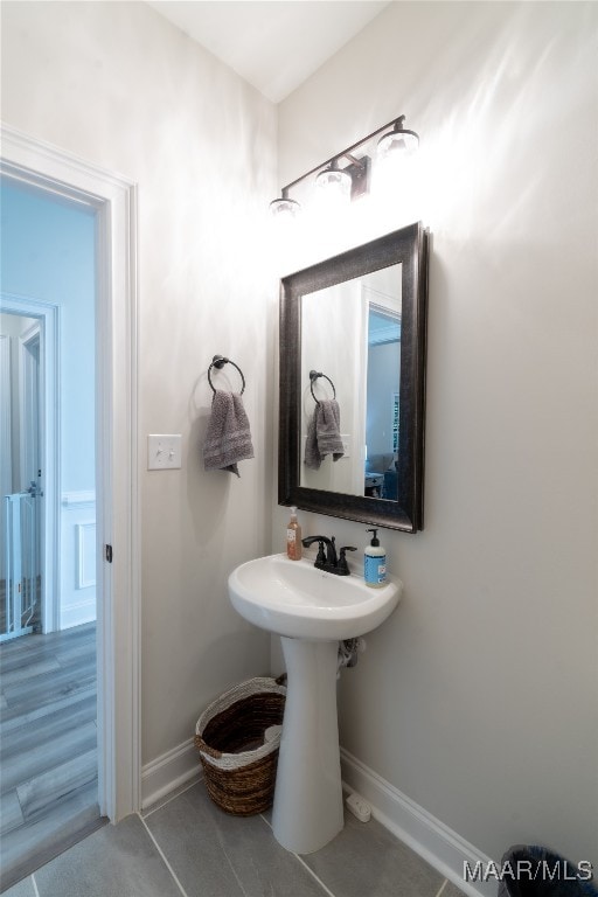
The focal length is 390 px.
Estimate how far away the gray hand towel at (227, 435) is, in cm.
143.0
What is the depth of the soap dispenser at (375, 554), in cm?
123.1
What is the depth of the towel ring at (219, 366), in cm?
149.8
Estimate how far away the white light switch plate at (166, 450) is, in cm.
137.7
